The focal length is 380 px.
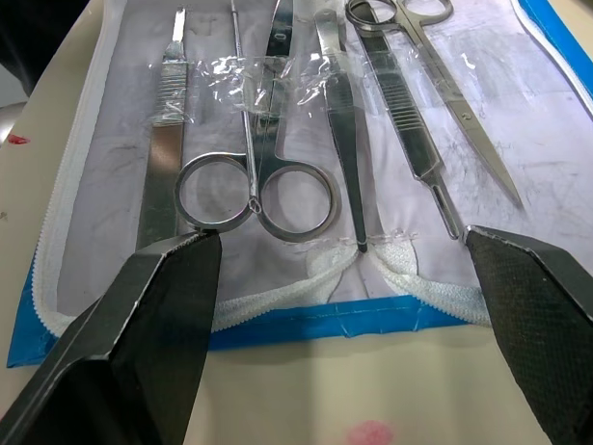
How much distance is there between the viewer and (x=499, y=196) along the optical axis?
4.07 inches

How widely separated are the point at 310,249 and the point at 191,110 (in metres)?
0.067

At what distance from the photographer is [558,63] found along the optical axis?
12.9 cm

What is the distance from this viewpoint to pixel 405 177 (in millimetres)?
109

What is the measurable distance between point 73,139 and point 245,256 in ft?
0.242

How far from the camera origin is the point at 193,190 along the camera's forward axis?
0.369 feet

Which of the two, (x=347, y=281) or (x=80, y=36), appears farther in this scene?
(x=80, y=36)

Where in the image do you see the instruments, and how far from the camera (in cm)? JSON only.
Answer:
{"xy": [282, 171], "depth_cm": 11.3}

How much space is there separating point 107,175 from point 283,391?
83 mm

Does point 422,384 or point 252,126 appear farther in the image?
point 252,126

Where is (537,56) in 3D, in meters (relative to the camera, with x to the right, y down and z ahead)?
(0.087, -0.060, 0.133)

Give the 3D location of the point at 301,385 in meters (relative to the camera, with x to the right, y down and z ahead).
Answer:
(0.001, 0.036, 0.085)

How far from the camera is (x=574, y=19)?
146mm

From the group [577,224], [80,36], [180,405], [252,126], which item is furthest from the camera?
[80,36]

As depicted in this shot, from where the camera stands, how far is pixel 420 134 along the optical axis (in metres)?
0.116

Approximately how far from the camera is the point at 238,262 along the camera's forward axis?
0.100m

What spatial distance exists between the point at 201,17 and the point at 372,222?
0.121 meters

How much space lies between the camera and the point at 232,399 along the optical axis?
8.4cm
